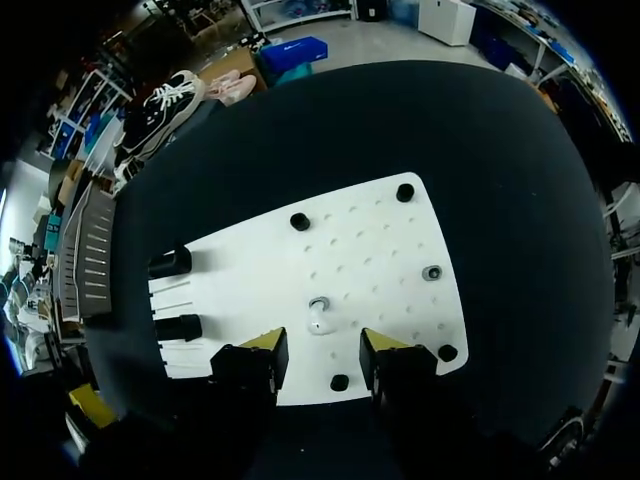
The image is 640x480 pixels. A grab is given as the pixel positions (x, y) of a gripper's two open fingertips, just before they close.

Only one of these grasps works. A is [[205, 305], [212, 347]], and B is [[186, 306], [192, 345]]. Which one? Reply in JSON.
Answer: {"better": "B", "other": "slips"}

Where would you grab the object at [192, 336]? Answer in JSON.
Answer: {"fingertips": [[179, 304], [188, 349]]}

